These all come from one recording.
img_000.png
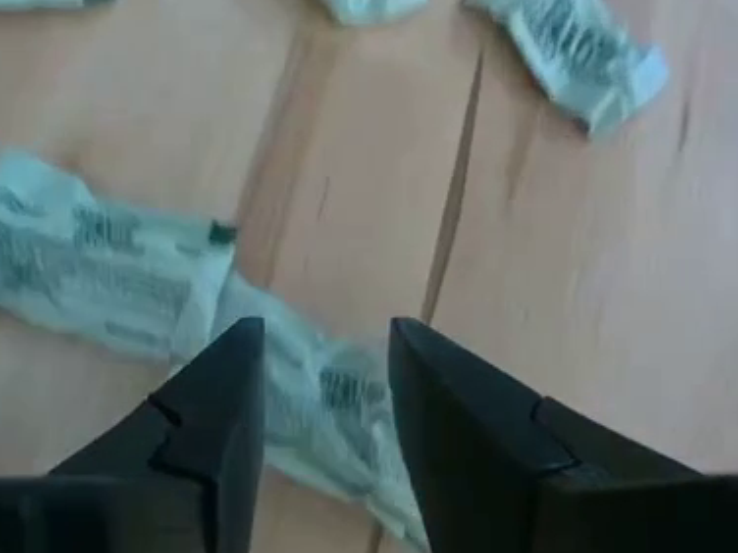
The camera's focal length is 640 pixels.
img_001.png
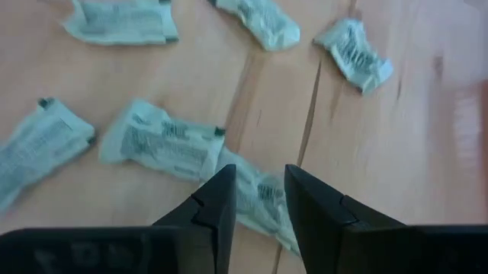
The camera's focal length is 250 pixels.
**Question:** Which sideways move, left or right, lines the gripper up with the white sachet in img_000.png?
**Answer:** right

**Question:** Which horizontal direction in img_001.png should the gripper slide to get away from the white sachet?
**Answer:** left

